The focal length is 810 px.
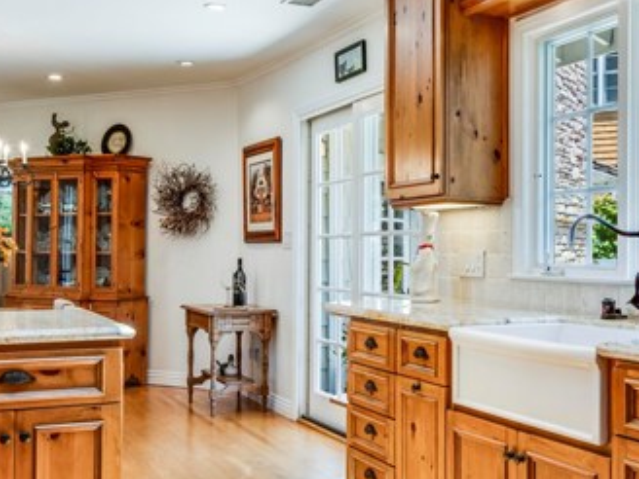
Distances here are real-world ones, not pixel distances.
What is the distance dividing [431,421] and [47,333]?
50.3 inches

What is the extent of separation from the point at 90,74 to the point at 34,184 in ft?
4.26

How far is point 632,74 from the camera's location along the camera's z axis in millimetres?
2859

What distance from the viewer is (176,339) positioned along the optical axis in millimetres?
7047

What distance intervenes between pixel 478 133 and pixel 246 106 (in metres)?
3.53

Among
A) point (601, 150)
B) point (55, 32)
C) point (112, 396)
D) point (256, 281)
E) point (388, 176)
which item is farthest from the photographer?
point (256, 281)

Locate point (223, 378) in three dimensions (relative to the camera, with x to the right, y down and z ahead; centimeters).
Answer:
(-70, 103, 611)

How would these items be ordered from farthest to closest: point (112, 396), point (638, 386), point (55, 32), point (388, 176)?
point (55, 32) > point (388, 176) > point (112, 396) > point (638, 386)

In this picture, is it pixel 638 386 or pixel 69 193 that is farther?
pixel 69 193

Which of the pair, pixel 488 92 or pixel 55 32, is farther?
pixel 55 32

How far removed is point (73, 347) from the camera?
258 cm

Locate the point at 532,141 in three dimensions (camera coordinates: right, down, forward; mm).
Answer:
(896, -414, 3354)

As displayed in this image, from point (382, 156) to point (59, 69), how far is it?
2.96m

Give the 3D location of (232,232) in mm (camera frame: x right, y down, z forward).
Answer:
(-699, -54, 6836)

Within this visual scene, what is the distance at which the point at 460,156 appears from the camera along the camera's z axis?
337 cm

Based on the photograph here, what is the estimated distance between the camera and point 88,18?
5047mm

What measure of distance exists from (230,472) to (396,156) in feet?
6.16

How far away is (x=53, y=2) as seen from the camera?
4.74 metres

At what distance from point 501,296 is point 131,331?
1.63 m

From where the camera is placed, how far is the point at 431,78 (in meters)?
3.41

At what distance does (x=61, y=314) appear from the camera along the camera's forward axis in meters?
3.18

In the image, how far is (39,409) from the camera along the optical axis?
2525 mm
